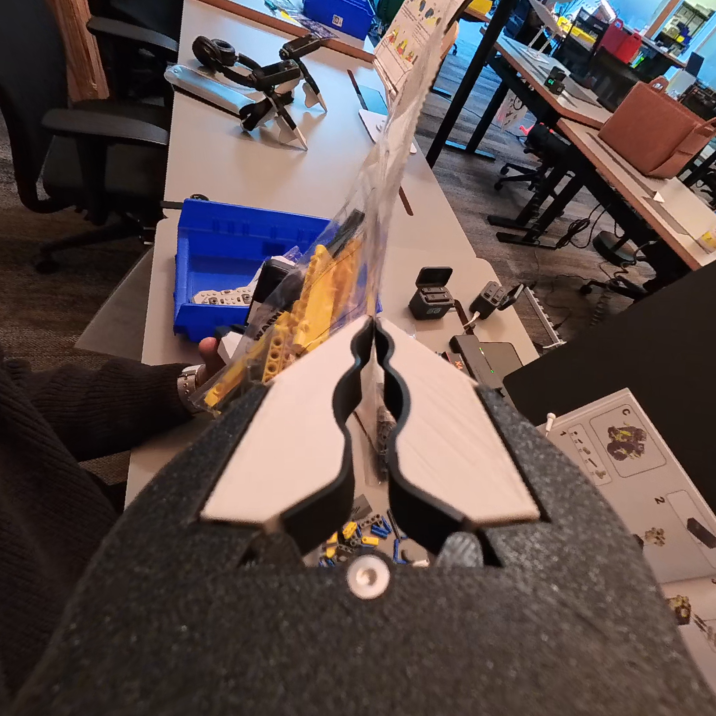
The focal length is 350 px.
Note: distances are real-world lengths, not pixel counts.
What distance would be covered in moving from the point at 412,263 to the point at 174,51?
103.2cm

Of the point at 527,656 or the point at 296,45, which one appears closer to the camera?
the point at 527,656

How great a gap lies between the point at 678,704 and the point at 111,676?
6.8cm

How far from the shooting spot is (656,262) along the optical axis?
150.9 cm

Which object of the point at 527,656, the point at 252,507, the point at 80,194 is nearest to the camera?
the point at 527,656

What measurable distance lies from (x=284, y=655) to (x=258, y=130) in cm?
114.9

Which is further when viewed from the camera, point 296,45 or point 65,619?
point 296,45

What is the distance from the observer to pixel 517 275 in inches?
89.20

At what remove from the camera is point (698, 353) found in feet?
1.137

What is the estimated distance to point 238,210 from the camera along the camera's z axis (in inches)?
23.12

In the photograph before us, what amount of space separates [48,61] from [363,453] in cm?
125.0

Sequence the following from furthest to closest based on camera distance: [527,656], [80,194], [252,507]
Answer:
[80,194] > [252,507] > [527,656]

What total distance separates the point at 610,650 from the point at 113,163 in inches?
52.27

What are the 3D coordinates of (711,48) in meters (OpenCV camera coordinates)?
(4.750, -4.154, 4.379)

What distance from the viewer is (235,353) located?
292 millimetres

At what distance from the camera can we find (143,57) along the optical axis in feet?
4.367

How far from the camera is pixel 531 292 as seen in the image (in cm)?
213.6

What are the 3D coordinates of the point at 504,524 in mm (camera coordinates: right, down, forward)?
(27, 30, 62)

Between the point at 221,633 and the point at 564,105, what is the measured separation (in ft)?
8.578

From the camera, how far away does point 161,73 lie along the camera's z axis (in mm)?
1382

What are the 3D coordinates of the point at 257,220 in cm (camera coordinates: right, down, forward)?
(-16.7, -23.4, 60.9)

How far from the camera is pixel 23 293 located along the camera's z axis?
1243 millimetres

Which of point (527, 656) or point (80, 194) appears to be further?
point (80, 194)
